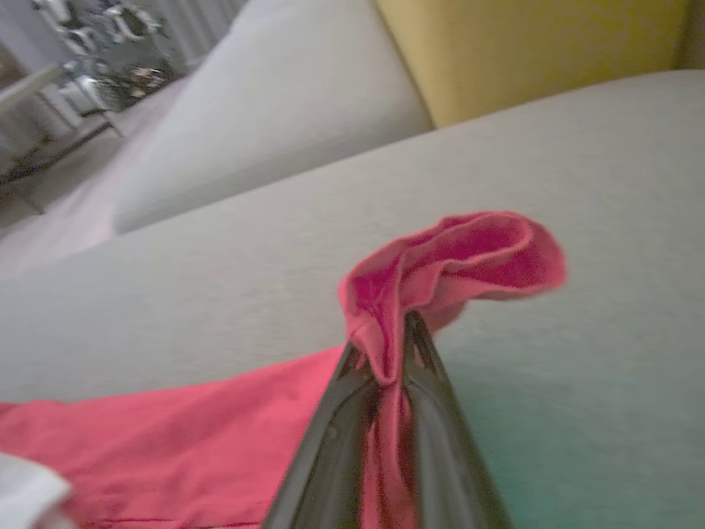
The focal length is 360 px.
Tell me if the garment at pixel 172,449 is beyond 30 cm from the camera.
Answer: no
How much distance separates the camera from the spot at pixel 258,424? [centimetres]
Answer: 18.7 cm
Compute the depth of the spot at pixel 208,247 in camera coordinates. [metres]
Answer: 0.347 m
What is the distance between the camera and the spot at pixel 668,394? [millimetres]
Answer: 141 mm
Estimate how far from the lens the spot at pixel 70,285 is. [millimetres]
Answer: 402 mm
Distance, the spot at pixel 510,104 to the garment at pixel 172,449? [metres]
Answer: 0.502 m
